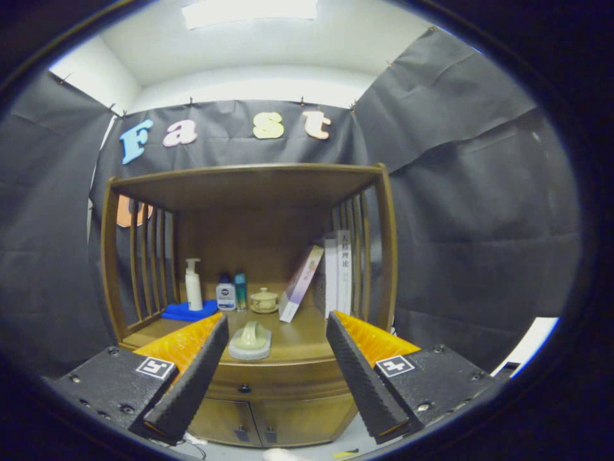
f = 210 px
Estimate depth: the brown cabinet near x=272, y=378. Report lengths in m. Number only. 0.298
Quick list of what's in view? Cabinet, bottles, books, blue cloth, small lidded pot, wall letters, gripper jaws
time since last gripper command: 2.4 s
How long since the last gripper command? It's been 2.4 s since the last gripper command.
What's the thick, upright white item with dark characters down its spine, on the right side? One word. Book
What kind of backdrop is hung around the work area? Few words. Dark fabric-like sheets
